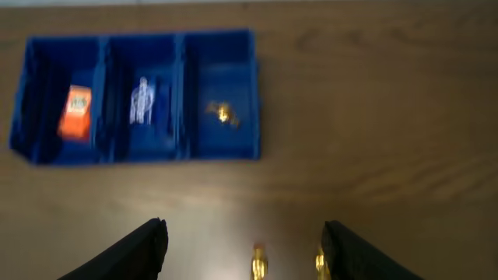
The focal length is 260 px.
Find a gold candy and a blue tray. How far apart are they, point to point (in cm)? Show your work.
Gold candy: at (219, 108), depth ≈ 39.1 cm
Blue tray: at (198, 64), depth ≈ 38.8 cm
Offset across the image ≈ 7.4 cm
Depth offset = 39.1 − 38.8 = 0.3 cm
Straight-line distance = √(offset across the image² + depth offset²) = √(7.4² + 0.3²) = 7.4 cm
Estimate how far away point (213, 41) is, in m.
0.345
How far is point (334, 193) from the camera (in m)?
0.366
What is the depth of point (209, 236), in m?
0.349
